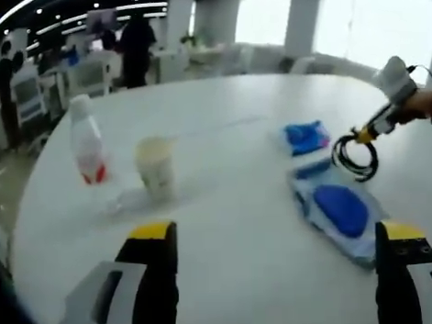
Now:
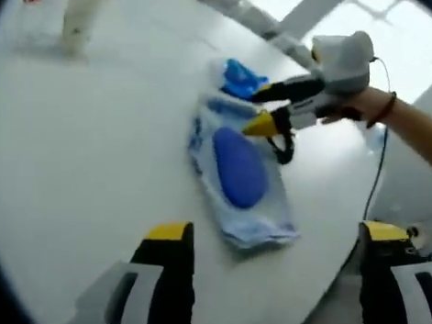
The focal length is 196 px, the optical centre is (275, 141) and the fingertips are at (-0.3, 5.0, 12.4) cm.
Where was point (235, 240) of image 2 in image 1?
[363, 259]
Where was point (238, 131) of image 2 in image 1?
[327, 183]
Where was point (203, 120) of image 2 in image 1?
[301, 191]
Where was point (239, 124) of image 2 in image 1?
[325, 176]
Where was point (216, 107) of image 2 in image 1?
[302, 175]
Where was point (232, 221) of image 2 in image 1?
[357, 248]
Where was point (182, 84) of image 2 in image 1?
[264, 170]
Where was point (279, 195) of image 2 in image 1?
[376, 209]
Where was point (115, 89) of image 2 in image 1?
[224, 208]
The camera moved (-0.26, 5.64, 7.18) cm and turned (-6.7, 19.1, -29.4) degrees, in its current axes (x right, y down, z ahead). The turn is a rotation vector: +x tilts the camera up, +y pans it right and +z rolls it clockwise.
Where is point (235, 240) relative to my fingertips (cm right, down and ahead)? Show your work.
Match in image 1: (363, 259)
Lens distortion: too large to triangulate
Estimated depth ≈ 15.3 cm
Right of the camera ≈ -3.5 cm
Down from the camera ≈ 8.7 cm
From the fingertips = (right, down, depth) − fingertips = (-3.5, 8.7, 15.3) − (-0.3, 5.0, 12.4) = (-3.2, 3.7, 2.9) cm
If I closed now, would that point be between the fingertips? no
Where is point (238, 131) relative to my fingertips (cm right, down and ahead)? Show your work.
Match in image 1: (327, 183)
Lens distortion: too large to triangulate
Estimated depth ≈ 27.3 cm
Right of the camera = (x − centre x) × depth / focal length = (238 − 275) × 27.3 / 196 = -5.2 cm
Down from the camera = (y − centre y) × depth / focal length = (131 − 141) × 27.3 / 196 = -1.4 cm
From the fingertips = (right, down, depth) − fingertips = (-5.2, -1.4, 27.3) − (-0.3, 5.0, 12.4) = (-4.9, -6.4, 14.9) cm
If I closed now, would that point be between the fingertips? no
